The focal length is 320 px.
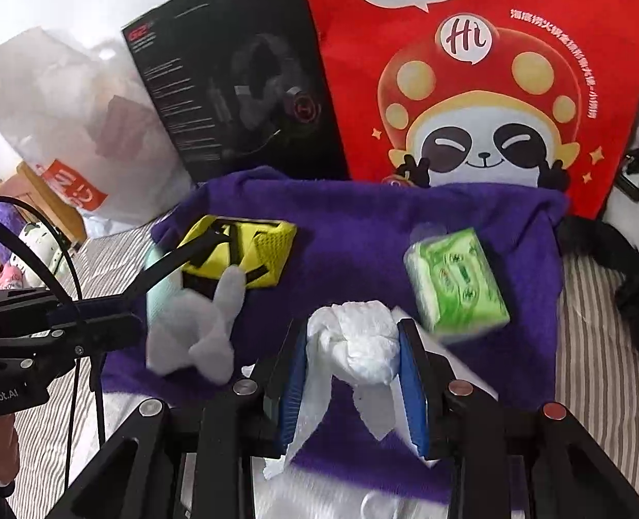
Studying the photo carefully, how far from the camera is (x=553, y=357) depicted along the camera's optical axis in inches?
5.28

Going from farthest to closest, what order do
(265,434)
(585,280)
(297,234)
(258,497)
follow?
(297,234) → (585,280) → (258,497) → (265,434)

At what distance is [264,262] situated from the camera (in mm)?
249

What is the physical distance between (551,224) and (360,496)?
0.732 ft

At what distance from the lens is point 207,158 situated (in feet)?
1.075

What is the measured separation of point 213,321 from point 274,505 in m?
0.132

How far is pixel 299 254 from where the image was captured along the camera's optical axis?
27.0 cm

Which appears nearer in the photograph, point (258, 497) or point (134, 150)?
point (258, 497)

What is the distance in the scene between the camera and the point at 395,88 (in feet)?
0.628

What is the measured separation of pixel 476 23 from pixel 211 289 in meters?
0.257

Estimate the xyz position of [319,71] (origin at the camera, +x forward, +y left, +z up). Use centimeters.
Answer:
(20.8, 0.3, 14.0)

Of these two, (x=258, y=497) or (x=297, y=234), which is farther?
(x=297, y=234)

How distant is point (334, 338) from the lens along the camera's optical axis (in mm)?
111

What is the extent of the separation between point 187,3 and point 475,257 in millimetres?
298

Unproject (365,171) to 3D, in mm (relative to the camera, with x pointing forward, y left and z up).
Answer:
(259, -39, 75)

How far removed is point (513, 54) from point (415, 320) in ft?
0.612

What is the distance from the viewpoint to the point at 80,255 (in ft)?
1.314

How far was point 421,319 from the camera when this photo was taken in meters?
0.202

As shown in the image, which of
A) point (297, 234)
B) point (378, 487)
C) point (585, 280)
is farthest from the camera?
point (297, 234)

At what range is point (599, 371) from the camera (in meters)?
0.143

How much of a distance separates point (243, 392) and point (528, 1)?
0.230 m

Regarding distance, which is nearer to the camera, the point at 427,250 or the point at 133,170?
the point at 427,250

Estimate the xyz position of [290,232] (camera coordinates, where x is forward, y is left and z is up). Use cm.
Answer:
(26.7, 2.4, 2.2)
